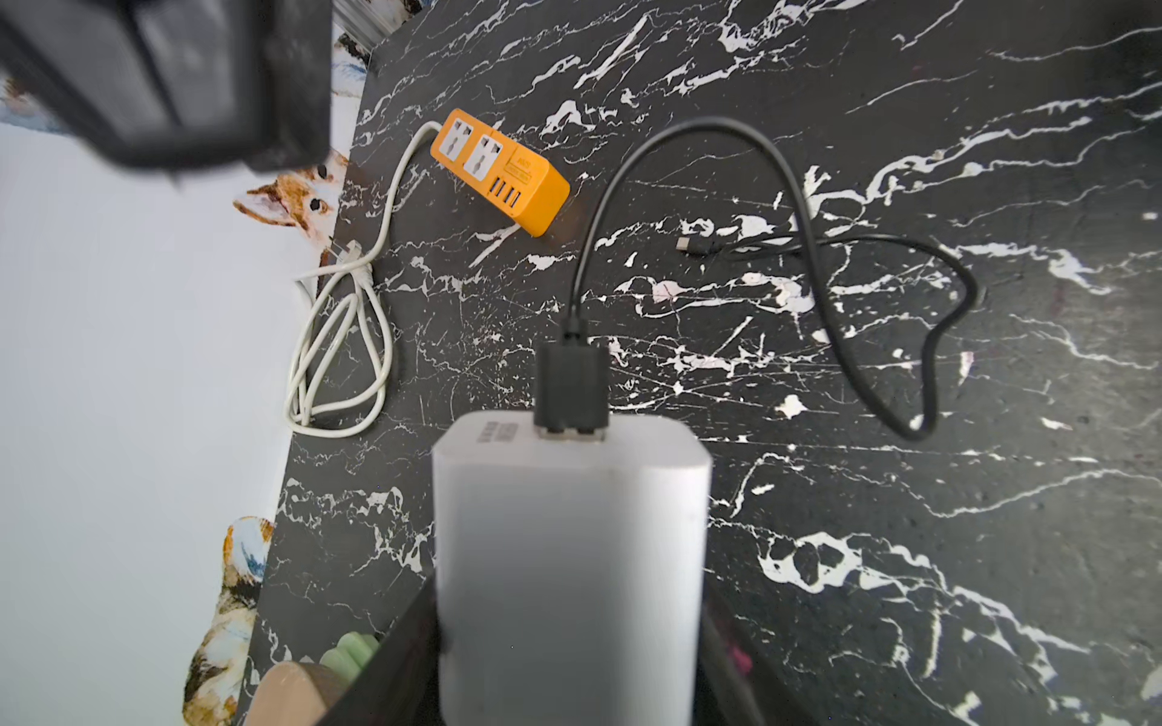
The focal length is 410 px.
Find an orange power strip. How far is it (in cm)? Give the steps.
Position in the image: (498, 167)
Edge pixels: (481, 193), (520, 144)
Span in pixels = √((520 − 481)² + (193 − 144)²) = 63 px
Actual span ≈ 4.8 cm
Depth = focal length × actual span ÷ span in pixels = 410 × 4.8 ÷ 63 = 31.2 cm
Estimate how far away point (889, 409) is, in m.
0.193
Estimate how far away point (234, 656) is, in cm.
44.0
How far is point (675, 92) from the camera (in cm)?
29.5
